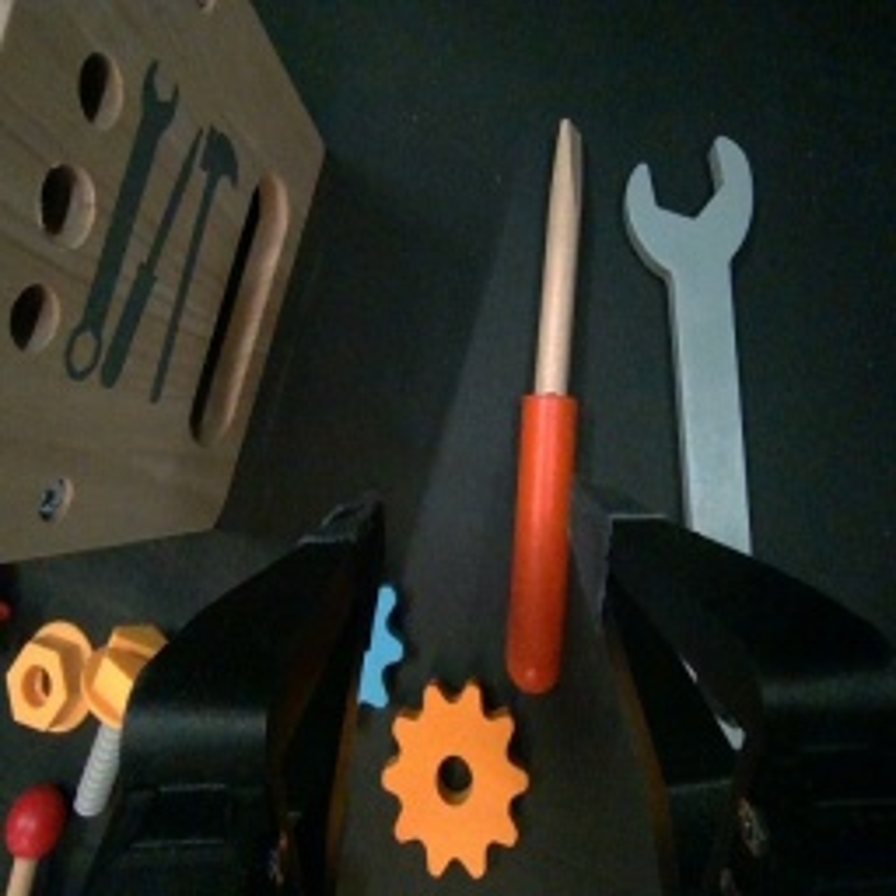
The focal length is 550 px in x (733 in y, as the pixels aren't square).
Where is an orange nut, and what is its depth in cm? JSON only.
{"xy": [43, 677], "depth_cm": 22.2}
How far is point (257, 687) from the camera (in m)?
0.072
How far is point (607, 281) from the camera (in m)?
0.198
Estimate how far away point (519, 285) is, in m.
0.203
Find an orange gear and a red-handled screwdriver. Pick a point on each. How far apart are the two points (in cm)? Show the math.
Orange gear: at (449, 824), depth ≈ 19.4 cm
Red-handled screwdriver: at (540, 575), depth ≈ 18.0 cm
Offset in the image plane ≈ 7.5 cm
Depth offset = 19.4 - 18.0 = 1.4 cm
Distance = √(offset in the image plane² + depth offset²) = √(7.5² + 1.4²) = 7.6 cm
